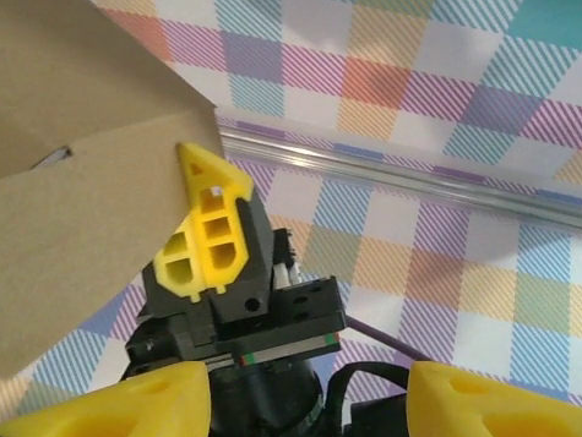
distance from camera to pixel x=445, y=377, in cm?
~8.1 centimeters
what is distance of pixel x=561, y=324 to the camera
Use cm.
~75.7 centimeters
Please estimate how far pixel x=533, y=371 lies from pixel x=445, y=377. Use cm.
~76.8 centimeters
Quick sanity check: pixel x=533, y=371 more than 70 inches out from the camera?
no
